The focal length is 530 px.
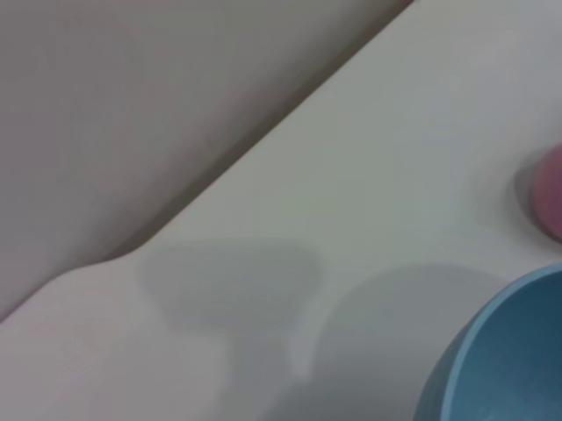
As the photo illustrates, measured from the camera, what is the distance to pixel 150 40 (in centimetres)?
27.1

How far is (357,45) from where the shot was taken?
0.432m

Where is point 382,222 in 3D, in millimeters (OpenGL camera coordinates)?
(66, -6, -329)

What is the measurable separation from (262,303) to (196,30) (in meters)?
0.157

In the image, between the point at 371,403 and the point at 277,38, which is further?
the point at 277,38

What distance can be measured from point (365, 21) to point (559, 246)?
0.720ft

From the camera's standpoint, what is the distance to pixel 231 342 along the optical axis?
0.997 feet

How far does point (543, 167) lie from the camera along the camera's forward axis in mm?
305

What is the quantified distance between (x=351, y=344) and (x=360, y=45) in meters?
0.250

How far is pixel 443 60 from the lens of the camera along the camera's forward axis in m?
0.378

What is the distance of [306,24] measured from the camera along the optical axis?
0.363 metres

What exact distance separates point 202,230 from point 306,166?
0.080m

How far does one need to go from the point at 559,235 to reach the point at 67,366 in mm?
287

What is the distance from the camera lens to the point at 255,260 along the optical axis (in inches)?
12.79

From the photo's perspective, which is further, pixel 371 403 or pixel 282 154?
pixel 282 154

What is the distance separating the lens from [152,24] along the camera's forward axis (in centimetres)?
26.5

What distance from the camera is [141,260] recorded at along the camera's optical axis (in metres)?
0.332

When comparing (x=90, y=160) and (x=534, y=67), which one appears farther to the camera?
(x=534, y=67)

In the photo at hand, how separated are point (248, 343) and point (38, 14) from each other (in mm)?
194

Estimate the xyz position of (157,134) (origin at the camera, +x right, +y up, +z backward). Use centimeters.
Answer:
(-7.1, 4.7, -32.4)

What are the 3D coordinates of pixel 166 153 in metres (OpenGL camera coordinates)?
(-0.069, 0.038, -0.342)
